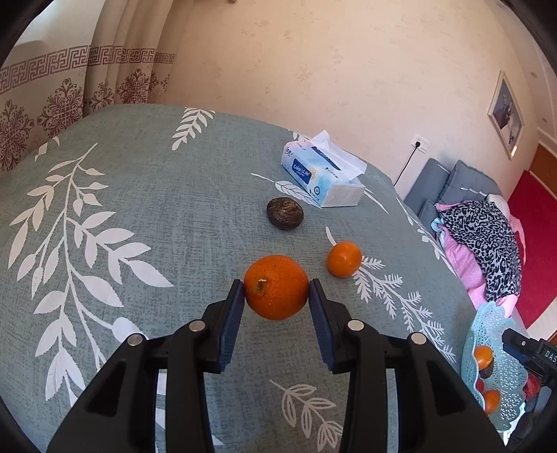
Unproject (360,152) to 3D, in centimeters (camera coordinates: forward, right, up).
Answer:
(116.8, 51.3, 47.0)

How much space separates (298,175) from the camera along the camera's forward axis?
331mm

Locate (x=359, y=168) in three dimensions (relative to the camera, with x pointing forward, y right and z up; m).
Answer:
(0.301, 0.128, 0.095)

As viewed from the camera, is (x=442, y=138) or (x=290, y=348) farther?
(x=442, y=138)

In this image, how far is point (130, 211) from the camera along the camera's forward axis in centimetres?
17.8

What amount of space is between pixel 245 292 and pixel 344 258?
12.2 cm

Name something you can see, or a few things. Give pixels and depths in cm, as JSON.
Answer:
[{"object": "tissue pack", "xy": [321, 174], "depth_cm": 29.0}, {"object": "dark brown round fruit", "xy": [285, 213], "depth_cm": 23.0}, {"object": "table", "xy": [146, 195], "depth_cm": 20.1}]

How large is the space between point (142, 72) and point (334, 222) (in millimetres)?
694

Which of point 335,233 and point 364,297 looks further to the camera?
point 335,233

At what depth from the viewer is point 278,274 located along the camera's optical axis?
0.114 meters

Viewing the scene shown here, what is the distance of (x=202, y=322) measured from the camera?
7.8 cm

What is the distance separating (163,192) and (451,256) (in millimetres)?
1538

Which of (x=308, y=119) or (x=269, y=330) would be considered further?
(x=308, y=119)

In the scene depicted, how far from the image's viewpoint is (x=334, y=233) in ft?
0.887

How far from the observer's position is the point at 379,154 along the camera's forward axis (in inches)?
46.71

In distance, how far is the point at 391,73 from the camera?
838mm

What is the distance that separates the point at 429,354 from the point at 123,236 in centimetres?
22.4

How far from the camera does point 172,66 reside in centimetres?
69.2
